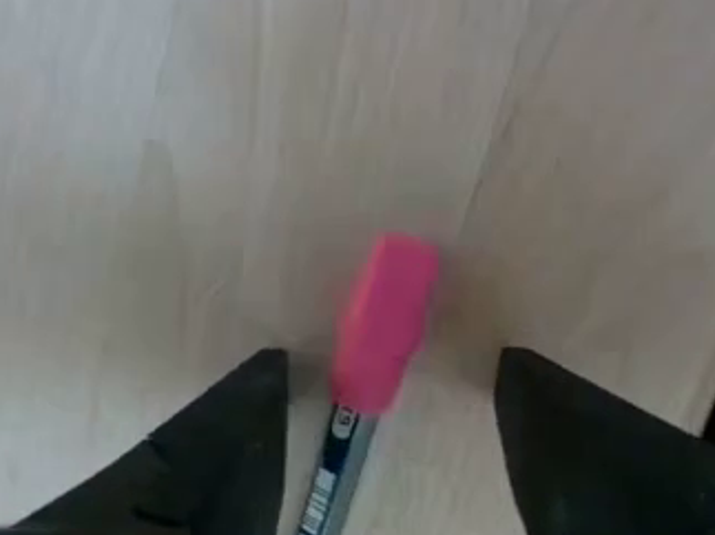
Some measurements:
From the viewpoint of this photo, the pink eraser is 10.3 cm away.
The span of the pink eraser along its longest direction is 2.7 cm.
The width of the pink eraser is 1.2 cm.
